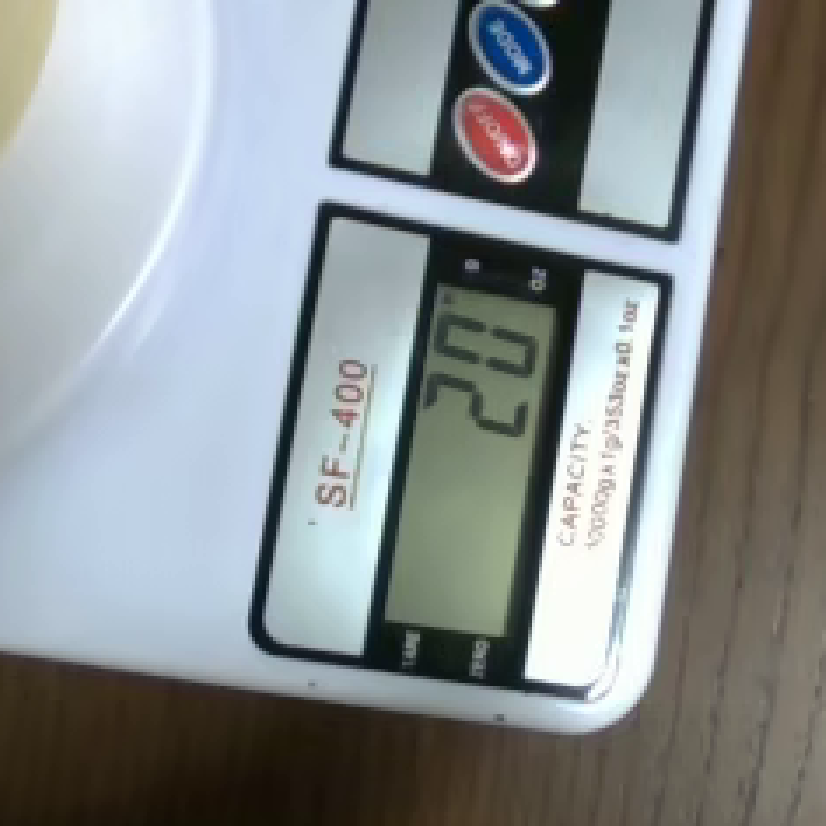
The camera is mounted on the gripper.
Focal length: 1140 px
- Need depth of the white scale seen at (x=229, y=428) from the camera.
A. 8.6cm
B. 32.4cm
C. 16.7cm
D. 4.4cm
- C
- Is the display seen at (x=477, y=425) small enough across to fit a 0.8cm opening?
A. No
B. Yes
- A
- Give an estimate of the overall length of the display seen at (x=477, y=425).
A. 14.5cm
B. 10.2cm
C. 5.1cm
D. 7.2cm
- C
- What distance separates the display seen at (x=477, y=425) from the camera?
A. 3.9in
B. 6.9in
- B
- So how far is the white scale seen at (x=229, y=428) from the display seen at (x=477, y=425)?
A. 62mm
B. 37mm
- B
